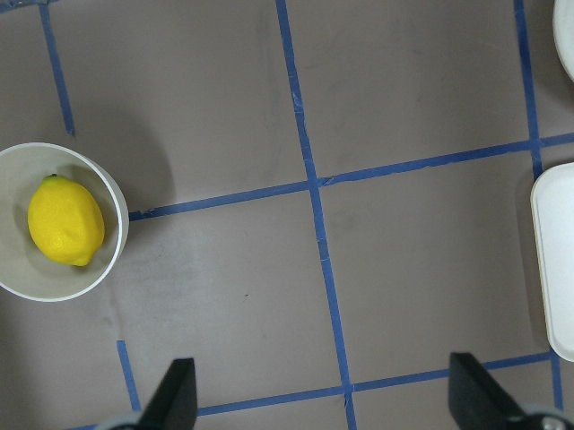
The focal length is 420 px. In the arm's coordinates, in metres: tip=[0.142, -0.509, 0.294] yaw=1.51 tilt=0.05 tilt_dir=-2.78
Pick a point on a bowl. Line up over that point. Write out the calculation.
Bowl: pixel (29, 275)
Where the gripper would land: (306, 249)
Error right in the image: about -0.279 m
Error up in the image: about -0.012 m
Image right, in the arm's axes = (cos(yaw), sin(yaw)) = (cos(1.51), sin(1.51)) = (0.061, 0.998)
Image up, in the arm's axes = (-sin(yaw), cos(yaw)) = (-0.998, 0.061)
Move = error right * image right + error up * image up = -0.279 * (0.061, 0.998) + (-0.012) * (-0.998, 0.061) = (-0.005, -0.279) m
New position = tip + move = (0.142, -0.509) + (-0.005, -0.279) = (0.137, -0.788) m
Distance to move = sqrt((-0.005)^2 + (-0.279)^2) = 0.279 m
Lined up to begin with (within 0.02 m)? 0.279 >= 0.02, so no
